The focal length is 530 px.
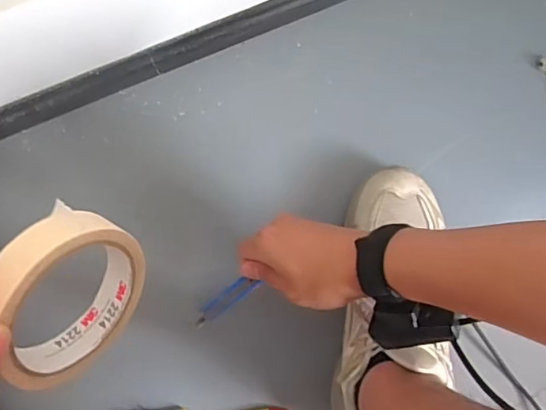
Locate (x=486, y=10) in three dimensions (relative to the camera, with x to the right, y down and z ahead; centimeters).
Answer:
(25.4, -23.3, 60.8)

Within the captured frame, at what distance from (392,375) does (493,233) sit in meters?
0.175

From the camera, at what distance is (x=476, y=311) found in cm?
36.7

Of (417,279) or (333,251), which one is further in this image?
(333,251)

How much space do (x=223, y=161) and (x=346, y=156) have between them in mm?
141

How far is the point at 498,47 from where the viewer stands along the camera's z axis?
2.036 feet

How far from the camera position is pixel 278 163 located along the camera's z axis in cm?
59.2

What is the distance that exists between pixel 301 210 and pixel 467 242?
0.844ft

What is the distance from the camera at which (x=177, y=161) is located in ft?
1.917

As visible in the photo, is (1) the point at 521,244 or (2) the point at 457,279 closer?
(1) the point at 521,244

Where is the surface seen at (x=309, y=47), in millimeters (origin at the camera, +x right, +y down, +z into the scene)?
(42, -181, 585)

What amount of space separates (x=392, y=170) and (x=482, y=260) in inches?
8.23

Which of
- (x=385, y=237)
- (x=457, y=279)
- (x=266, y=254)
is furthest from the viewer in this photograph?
(x=266, y=254)

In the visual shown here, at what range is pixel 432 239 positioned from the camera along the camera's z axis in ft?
1.284

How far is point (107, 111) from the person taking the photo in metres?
0.566

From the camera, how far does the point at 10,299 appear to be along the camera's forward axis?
271mm

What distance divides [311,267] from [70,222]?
0.208 m

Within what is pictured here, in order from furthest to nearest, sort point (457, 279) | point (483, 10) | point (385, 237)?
point (483, 10), point (385, 237), point (457, 279)

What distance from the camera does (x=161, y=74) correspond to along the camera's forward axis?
0.559 meters

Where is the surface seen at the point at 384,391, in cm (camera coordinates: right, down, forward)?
(9.1, 14.8, 46.0)

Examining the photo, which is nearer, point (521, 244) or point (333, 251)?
point (521, 244)

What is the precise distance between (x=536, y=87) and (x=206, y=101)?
392 mm

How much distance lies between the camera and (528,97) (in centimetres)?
62.9
